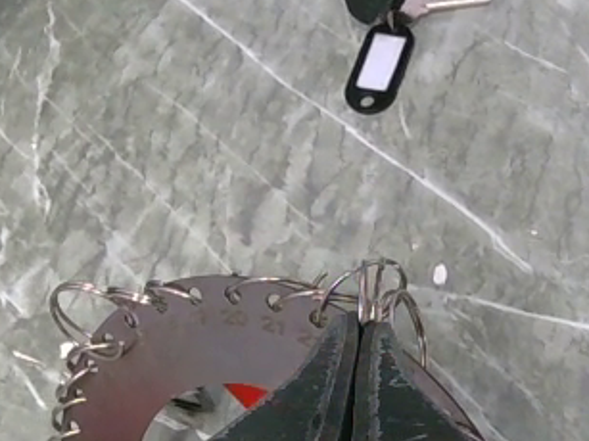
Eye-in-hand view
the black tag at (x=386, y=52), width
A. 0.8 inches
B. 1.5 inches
A
